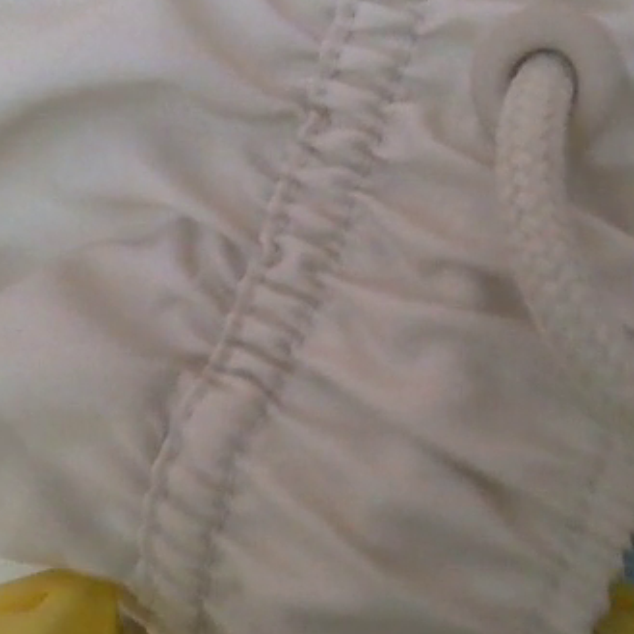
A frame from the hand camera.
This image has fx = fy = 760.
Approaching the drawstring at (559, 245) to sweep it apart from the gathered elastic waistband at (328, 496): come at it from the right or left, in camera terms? left
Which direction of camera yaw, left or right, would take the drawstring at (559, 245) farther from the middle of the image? left
